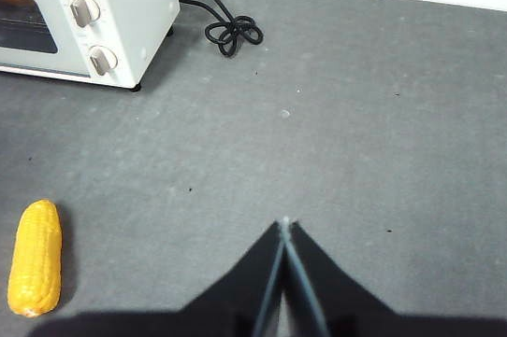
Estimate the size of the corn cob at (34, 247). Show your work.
Actual span ≈ 12.2 cm
Edges: (33, 317), (36, 202)
Span in pixels = sqrt((36 - 33)^2 + (317 - 202)^2) = 115 px
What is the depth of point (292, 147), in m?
0.58
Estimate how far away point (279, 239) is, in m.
0.11
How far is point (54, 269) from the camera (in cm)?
42.8
